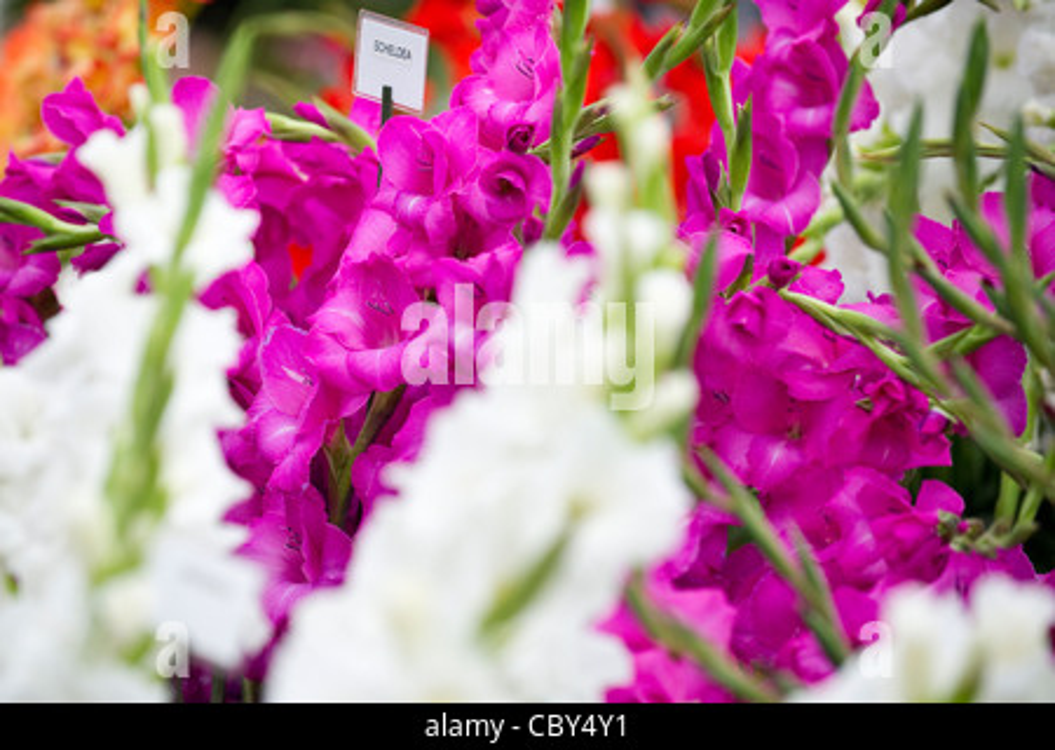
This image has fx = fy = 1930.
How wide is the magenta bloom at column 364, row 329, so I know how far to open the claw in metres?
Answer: Approximately 0.09 meters.
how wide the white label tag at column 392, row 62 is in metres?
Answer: Approximately 0.06 meters.
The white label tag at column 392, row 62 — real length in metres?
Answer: Approximately 0.08 meters.
